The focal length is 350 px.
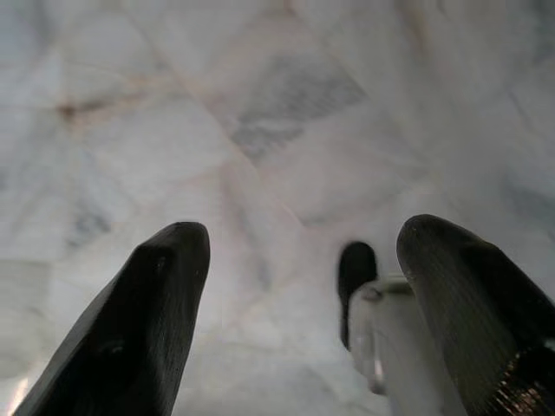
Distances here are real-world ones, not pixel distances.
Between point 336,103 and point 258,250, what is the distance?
0.308 meters

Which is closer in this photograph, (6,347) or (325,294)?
(325,294)

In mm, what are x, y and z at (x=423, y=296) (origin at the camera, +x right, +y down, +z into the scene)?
(38, 24, 93)

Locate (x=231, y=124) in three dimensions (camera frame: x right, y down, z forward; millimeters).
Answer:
(-95, -158, 672)

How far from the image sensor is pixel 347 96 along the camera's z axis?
2.131 ft

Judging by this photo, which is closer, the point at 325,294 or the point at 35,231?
the point at 325,294

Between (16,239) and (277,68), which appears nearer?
(277,68)

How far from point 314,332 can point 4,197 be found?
73.8 centimetres

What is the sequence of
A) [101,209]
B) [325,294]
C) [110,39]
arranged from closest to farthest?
[325,294], [101,209], [110,39]

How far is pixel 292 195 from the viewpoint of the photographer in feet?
2.152

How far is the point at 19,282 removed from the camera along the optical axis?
75.9cm

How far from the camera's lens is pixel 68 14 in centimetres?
82.2

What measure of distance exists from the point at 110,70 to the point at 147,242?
0.856 meters

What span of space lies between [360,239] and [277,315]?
20.8cm

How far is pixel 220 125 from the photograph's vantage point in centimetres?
67.5

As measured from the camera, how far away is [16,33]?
2.730ft

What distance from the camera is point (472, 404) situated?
7.3 centimetres

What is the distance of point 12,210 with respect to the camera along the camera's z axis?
0.775 m

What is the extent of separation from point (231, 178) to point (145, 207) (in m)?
0.181

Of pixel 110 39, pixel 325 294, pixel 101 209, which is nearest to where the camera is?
pixel 325 294

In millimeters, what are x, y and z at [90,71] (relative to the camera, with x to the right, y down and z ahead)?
(-437, -311, 802)

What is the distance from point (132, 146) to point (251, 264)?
34.8 centimetres

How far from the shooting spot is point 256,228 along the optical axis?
661mm
